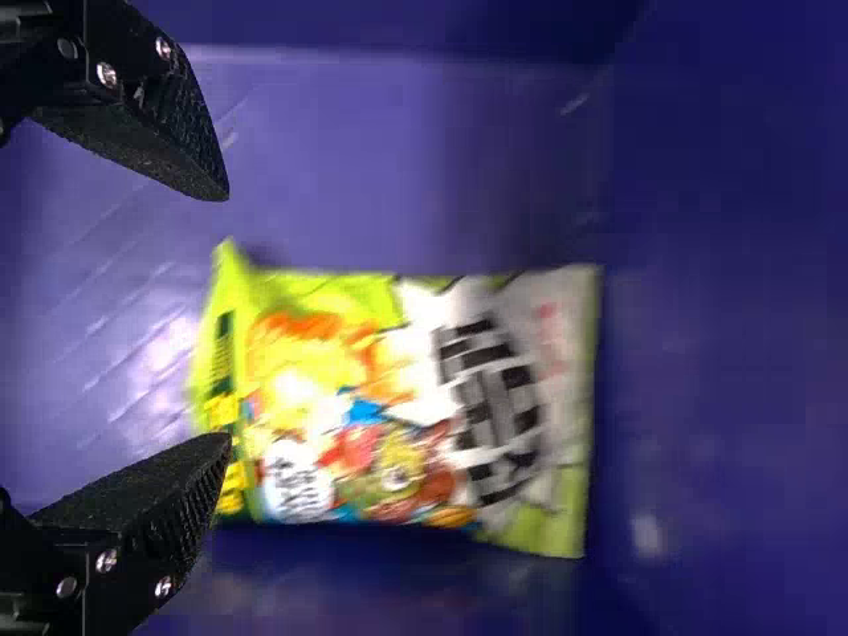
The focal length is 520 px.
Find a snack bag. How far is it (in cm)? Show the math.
Pixel: (410, 411)
Endpoints: (188, 384), (593, 412)
Apparent size = √((593 - 188)² + (412 - 384)²) = 406 px
Physical size ≈ 23.9 cm
Distance = focal length · physical size / apparent size = 520 · 23.9 / 406 = 30.6 cm
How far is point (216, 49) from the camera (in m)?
0.341
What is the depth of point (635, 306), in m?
0.278
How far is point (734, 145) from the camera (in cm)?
20.5
